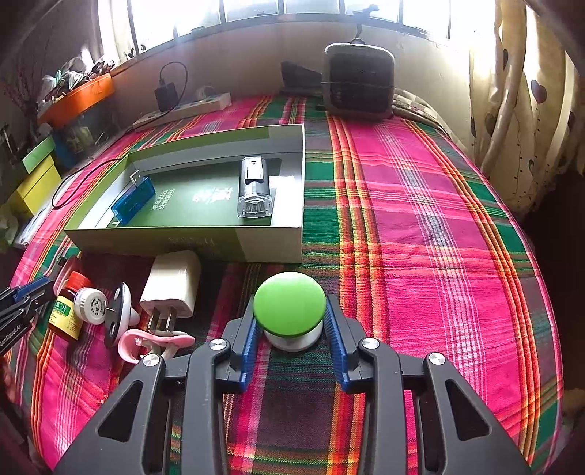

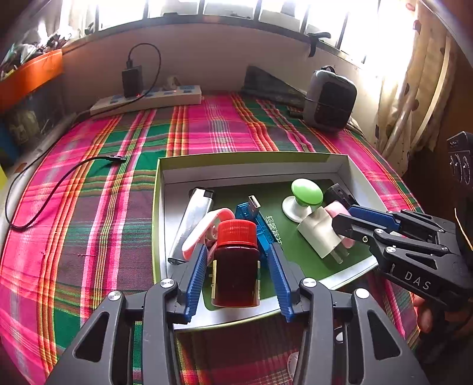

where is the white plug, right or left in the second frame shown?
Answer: Right.
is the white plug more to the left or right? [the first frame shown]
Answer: Left.
